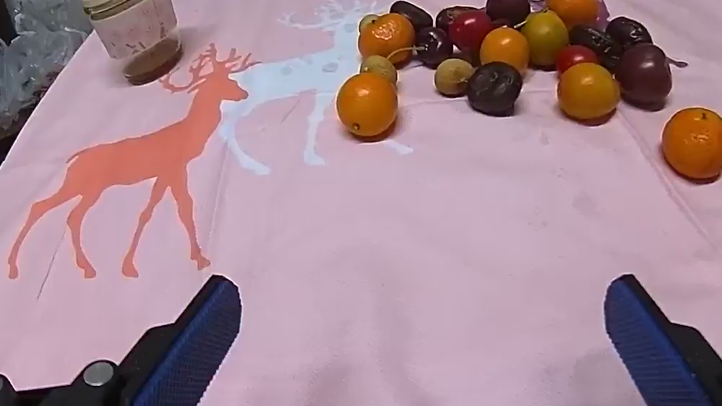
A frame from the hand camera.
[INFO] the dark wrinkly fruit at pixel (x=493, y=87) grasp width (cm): 3
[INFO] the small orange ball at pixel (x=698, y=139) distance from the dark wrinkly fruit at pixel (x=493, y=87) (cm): 13
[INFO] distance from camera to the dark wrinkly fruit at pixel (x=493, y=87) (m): 0.27
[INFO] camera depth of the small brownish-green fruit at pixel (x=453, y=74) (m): 0.29
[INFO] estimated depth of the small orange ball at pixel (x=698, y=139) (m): 0.21
